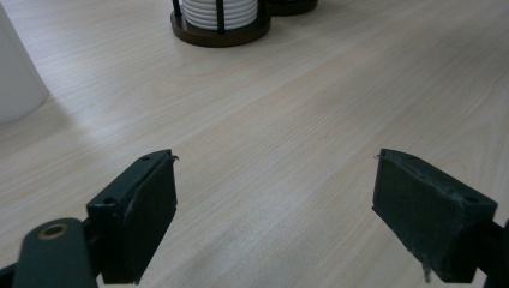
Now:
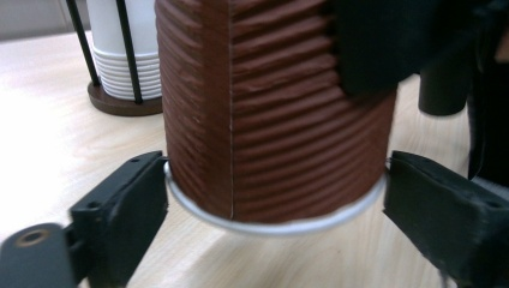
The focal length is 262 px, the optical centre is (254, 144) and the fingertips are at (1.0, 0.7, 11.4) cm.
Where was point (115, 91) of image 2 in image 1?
[198, 20]
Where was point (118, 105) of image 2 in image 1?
[201, 34]
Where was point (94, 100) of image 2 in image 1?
[177, 29]
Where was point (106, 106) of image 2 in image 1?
[189, 35]
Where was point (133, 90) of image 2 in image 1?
[217, 19]
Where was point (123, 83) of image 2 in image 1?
[207, 11]
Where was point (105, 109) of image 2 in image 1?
[187, 39]
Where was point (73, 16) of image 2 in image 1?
out of view
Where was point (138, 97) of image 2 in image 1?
[221, 27]
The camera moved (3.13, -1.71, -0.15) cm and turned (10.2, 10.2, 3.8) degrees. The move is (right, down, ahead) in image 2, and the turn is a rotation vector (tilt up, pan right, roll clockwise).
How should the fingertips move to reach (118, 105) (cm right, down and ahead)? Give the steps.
Same point in image 1: (201, 34)
Lens distortion: small
Corrected for the turn = (201, 34) rotated by (-10.2, -10.2, -3.8) degrees = (149, 86)
Disparity in x = 149 − 118 = 31 px
Pixels from centre = 149 − 254 = -105 px
Depth = (focal length × move right − pixels from centre × move ahead) ÷ disparity = (262 × 3.13 − (-105) × (-0.15)) ÷ 31 = (820.06 − 15.75) ÷ 31 = 804.31 ÷ 31 = 25.9 cm
Right of the camera ≈ -13.6 cm
Down from the camera ≈ -3.9 cm
Offset = (right, down, depth) − fingertips = (-13.6, -3.9, 25.9) − (1.0, 0.7, 11.4) = (-14.6, -4.6, 14.5) cm
Between the fingers? no
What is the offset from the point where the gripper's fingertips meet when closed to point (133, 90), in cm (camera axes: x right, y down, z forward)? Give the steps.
Same point in image 1: (217, 19)
Lens distortion: small
Corrected for the turn = (217, 19) rotated by (-10.2, -10.2, -3.8) degrees = (165, 72)
Disparity in x = 165 − 133 = 32 px
Pixels from centre = 165 − 254 = -89 px
Depth = (focal length × move right − pixels from centre × move ahead) ÷ disparity = (262 × 3.13 − (-89) × (-0.15)) ÷ 32 = (820.06 − 13.35) ÷ 32 = 806.71 ÷ 32 = 25.2 cm
Right of the camera = (x − centre x) × depth ÷ focal length = (133 − 254) × 25.2 ÷ 262 = -11.6 cm
Down from the camera = (y − centre y) × depth ÷ focal length = (90 − 144) × 25.2 ÷ 262 = -5.2 cm
Offset = (right, down, depth) − fingertips = (-11.6, -5.2, 25.2) − (1.0, 0.7, 11.4) = (-12.6, -5.9, 13.8) cm
Between the fingers? no
